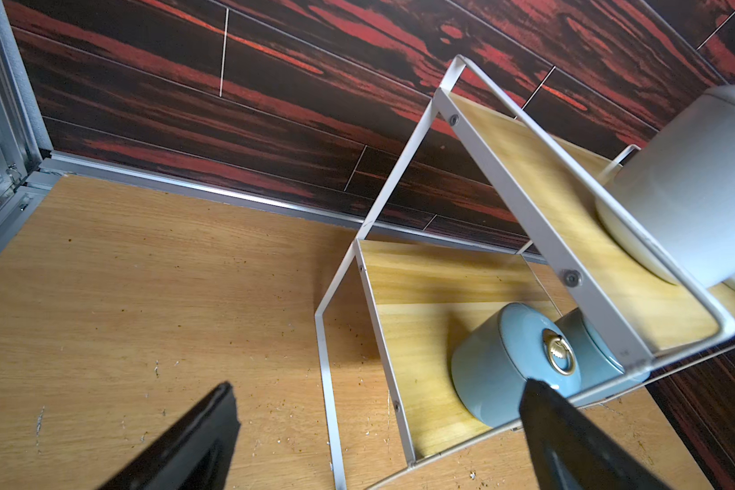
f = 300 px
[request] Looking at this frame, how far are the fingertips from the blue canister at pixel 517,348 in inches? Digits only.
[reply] 6.6
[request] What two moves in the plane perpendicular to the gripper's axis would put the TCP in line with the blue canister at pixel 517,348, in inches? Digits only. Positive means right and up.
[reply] [4.1, -3.4]
